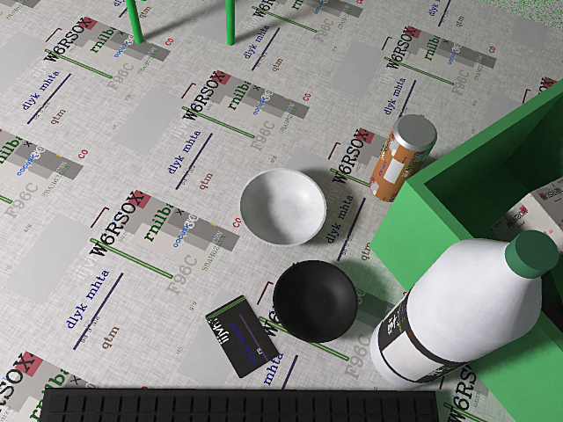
Distance (the bottle at pixel (464, 308), the can at pixel (402, 155))	26.1 centimetres
closer to camera (the card at pixel (242, 336) vs the spot at pixel (147, 168))	the card at pixel (242, 336)
the spot at pixel (435, 153) observed depth	76.7 centimetres
Distance (the spot at pixel (530, 120), the bowl at pixel (315, 301))	33.8 centimetres
Euclidean the card at pixel (242, 336)–the spot at pixel (273, 344)	3.8 centimetres
